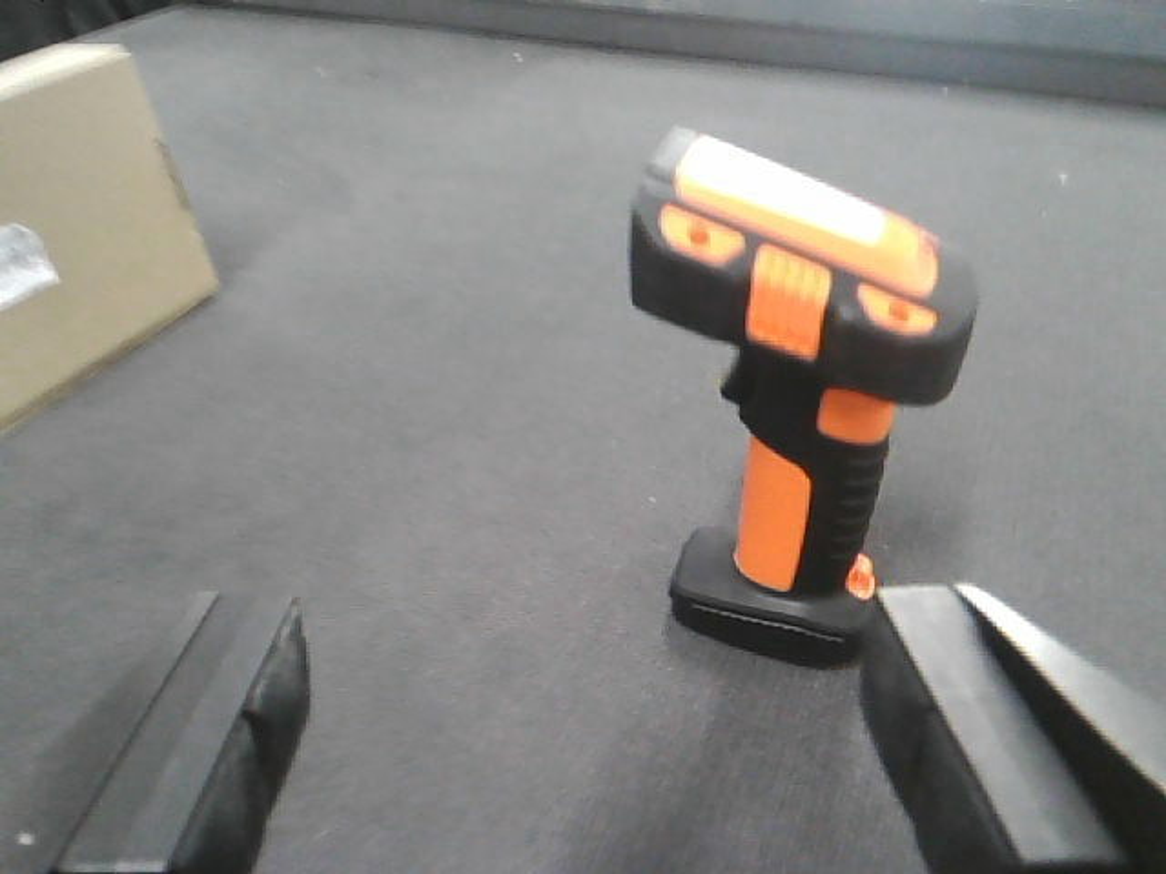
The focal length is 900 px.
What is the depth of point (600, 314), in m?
0.550
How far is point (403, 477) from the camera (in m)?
0.438
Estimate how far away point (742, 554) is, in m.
0.348
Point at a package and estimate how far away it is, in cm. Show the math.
Location: (102, 254)
Endpoints: (108, 46), (108, 359)
Size in pixels = 359 - 46 = 313 px
True size: about 17.1 cm
Distance = focal length * true size / size in pixels = 900 * 17.1 / 313 = 49.2 cm
